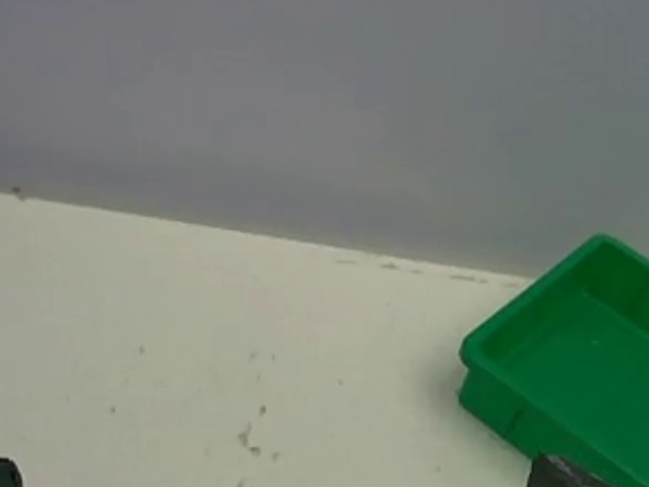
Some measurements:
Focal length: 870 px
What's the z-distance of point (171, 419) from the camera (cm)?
Estimated at 60.5 centimetres.
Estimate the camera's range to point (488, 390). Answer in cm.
Around 64.2 centimetres.
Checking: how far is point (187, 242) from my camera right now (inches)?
It's 29.9 inches away.
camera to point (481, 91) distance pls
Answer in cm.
74.9 centimetres, roughly.
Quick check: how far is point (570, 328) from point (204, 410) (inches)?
About 13.8 inches, straight-line.
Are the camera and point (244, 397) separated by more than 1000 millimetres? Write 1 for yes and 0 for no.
0
